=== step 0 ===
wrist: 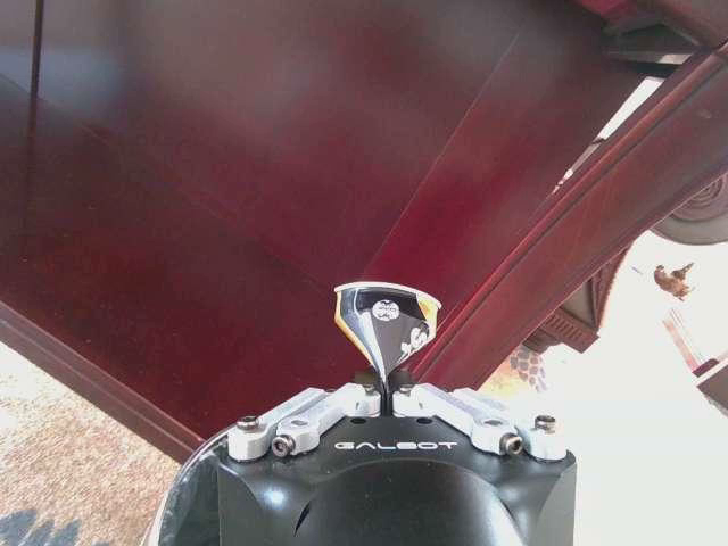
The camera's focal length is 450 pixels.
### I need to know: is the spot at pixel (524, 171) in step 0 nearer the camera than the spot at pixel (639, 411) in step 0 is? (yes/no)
Yes

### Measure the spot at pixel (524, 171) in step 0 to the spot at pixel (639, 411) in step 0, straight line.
119.5 cm

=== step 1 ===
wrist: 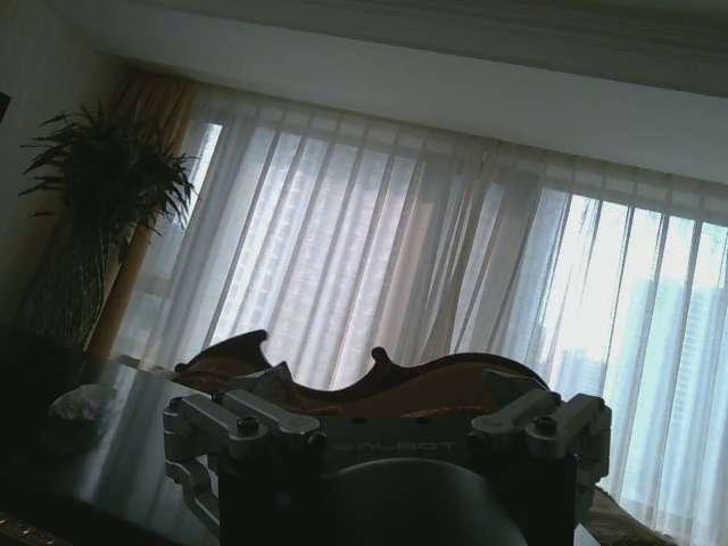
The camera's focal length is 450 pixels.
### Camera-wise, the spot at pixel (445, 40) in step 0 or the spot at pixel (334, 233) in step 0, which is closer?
The spot at pixel (445, 40) in step 0

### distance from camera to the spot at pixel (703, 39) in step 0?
26.4 cm

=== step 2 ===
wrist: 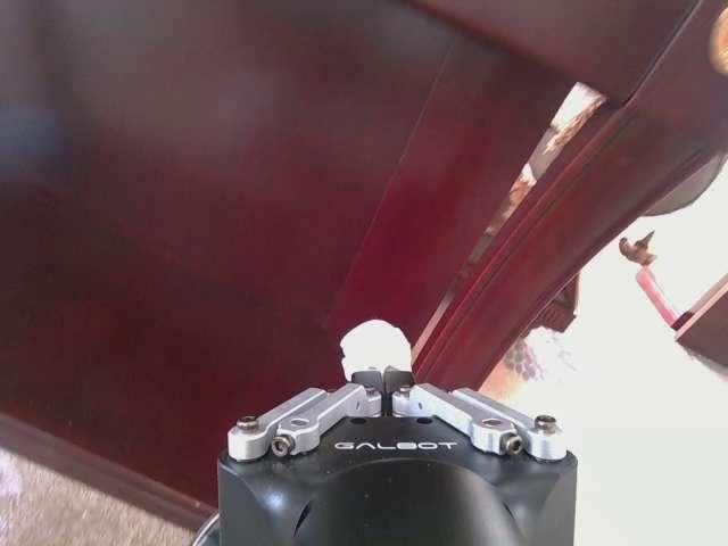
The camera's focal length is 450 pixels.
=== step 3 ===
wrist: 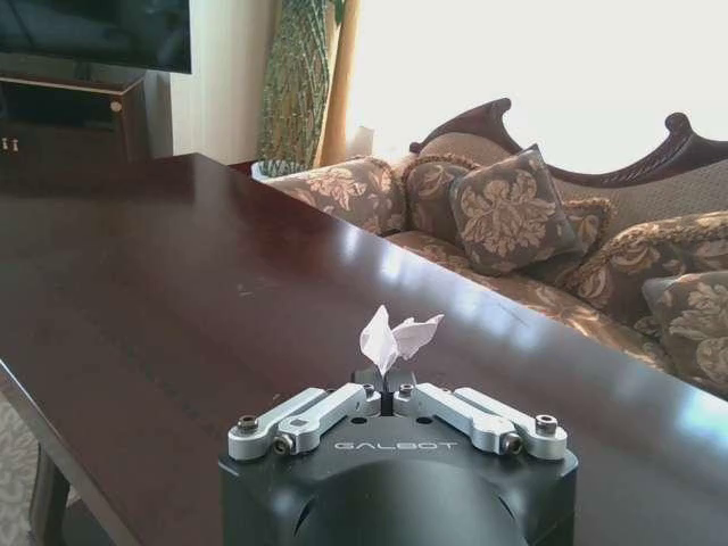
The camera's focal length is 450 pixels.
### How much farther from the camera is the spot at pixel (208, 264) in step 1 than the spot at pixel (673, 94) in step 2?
256.1 cm

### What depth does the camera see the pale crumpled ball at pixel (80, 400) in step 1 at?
46.6 cm

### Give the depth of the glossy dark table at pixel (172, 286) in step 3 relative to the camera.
47.6 cm

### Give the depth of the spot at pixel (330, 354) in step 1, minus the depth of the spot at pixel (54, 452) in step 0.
204.6 cm

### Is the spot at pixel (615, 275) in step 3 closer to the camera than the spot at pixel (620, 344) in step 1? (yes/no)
Yes

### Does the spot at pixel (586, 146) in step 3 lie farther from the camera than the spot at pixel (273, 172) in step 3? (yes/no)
No

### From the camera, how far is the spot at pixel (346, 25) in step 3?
249.2 cm

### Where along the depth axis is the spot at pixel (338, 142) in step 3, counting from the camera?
280.3 cm

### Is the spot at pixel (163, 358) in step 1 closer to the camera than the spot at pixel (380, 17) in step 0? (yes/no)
No

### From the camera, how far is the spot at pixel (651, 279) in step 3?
124.7 cm

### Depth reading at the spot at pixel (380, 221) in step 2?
78.8 cm

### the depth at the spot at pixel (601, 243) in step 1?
254.4 cm

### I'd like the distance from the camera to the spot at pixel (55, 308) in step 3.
41.4 cm

